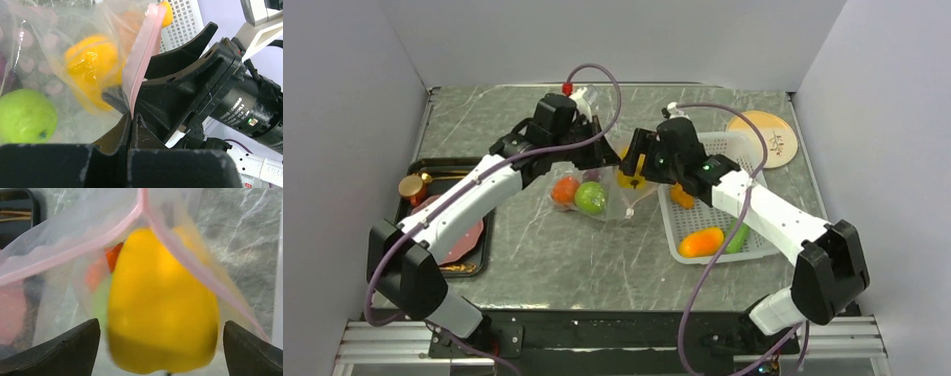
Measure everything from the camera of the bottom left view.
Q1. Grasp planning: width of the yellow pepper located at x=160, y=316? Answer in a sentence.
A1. The estimated width of the yellow pepper located at x=160, y=316 is 6.6 cm.

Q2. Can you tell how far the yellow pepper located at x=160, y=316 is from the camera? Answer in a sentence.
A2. Seen from the camera, the yellow pepper located at x=160, y=316 lies at a depth of 14.1 cm.

